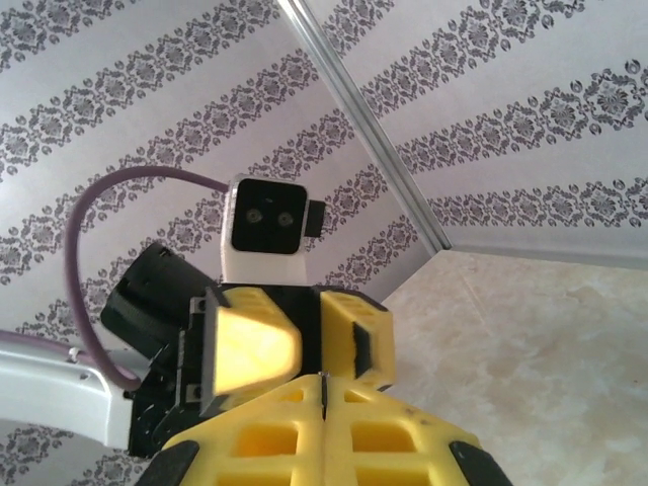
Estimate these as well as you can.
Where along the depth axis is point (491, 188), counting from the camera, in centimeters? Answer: 66.9
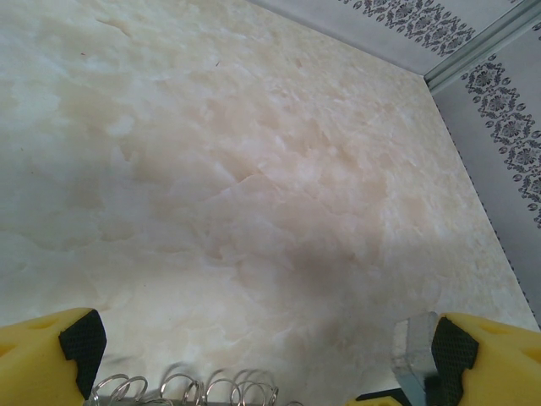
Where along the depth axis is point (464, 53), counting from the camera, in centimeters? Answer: 67.1
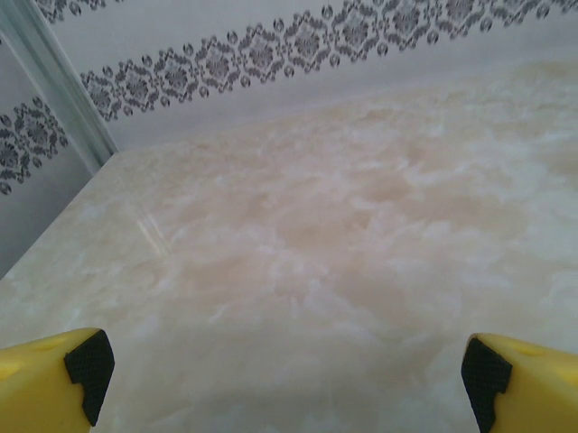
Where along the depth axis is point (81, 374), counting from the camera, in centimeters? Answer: 8.3
